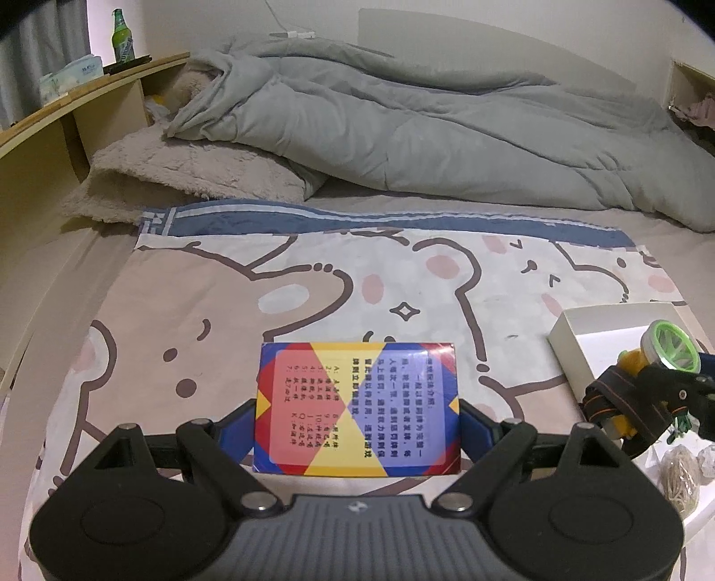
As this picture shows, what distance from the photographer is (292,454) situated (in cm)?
12.3

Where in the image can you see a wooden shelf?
(67, 116)

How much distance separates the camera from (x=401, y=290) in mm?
430

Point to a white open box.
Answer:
[576, 339]

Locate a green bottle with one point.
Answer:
[121,38]

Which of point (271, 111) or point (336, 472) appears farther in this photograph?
point (271, 111)

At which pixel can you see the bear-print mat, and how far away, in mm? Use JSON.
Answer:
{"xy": [312, 304], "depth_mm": 416}

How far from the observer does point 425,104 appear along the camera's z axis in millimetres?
616

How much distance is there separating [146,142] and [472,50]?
1.003 meters

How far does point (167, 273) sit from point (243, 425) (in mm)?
391

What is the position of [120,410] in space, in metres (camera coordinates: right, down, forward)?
(-0.251, 0.090, 0.281)

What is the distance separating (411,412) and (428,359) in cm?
2.4

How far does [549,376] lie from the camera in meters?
0.343

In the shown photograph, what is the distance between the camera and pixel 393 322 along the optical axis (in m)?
0.401

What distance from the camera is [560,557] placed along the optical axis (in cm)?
3.8

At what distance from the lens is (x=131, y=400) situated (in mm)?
293

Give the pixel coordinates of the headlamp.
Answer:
(666, 352)

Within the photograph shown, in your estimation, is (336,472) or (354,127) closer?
(336,472)

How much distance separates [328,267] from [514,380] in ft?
0.917

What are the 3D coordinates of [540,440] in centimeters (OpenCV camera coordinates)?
(5.6, 3.5, 8.6)

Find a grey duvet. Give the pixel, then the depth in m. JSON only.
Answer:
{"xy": [447, 133], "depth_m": 0.589}

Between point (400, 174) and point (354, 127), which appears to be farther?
point (400, 174)

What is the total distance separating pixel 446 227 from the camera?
510 millimetres
